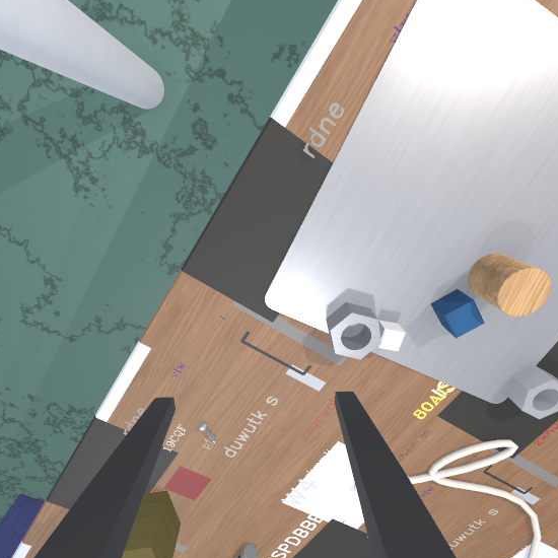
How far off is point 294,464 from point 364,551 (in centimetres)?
17.1

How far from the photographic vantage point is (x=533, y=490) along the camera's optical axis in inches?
14.21

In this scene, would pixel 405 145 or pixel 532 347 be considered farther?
pixel 532 347

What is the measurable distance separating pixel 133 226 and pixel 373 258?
0.775m

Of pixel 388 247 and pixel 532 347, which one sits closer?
pixel 388 247

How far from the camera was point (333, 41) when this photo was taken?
0.678 feet

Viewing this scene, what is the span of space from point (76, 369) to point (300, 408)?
97.5 cm

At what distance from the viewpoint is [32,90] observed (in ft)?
2.451

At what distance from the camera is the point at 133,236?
0.873m

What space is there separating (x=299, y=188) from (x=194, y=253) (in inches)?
3.74

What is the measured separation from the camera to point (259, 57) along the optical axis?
741 mm

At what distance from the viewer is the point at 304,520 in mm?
365

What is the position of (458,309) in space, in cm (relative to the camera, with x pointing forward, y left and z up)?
(24.8, -13.9, -2.4)

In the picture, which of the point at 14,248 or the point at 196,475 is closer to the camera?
the point at 196,475

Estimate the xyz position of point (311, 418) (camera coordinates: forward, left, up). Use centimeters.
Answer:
(31.3, -3.2, -13.6)

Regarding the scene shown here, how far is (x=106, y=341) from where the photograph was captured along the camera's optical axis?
3.217ft

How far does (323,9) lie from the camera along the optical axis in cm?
71.4
